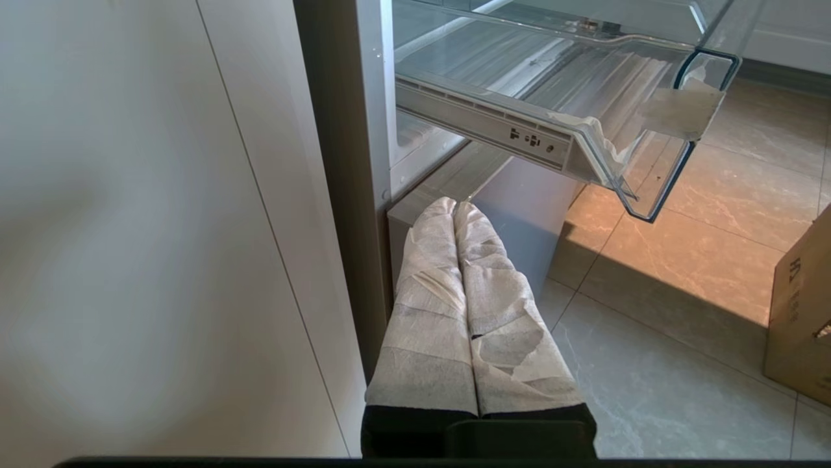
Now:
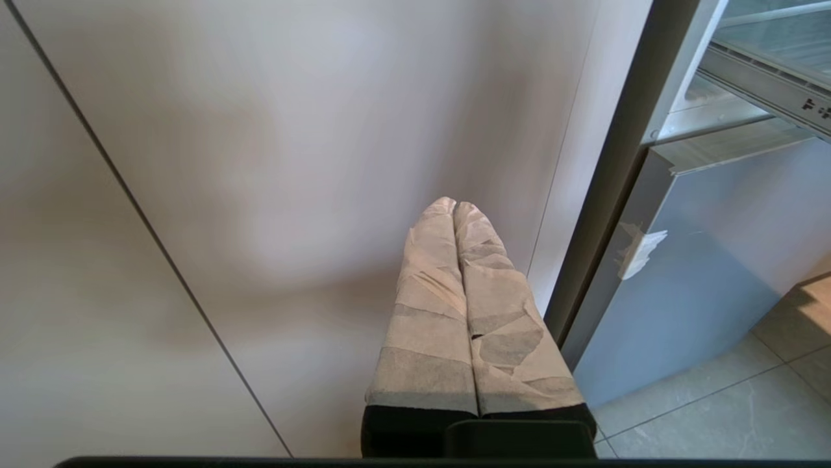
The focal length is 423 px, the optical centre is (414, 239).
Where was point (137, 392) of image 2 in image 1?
out of view
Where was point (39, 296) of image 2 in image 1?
out of view
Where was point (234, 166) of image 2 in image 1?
out of view
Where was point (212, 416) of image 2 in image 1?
out of view
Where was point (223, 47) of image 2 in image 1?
out of view
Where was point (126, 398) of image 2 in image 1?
out of view
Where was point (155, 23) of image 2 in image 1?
out of view
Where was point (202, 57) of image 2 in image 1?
out of view
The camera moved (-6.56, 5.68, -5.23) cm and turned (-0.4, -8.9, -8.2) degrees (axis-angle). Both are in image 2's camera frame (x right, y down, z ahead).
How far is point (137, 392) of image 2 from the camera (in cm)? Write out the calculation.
In image 1: out of view, so can't triangulate
Estimated depth ≈ 49.3 cm
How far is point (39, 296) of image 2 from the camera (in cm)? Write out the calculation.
In image 1: out of view, so can't triangulate
Estimated depth ≈ 35.9 cm
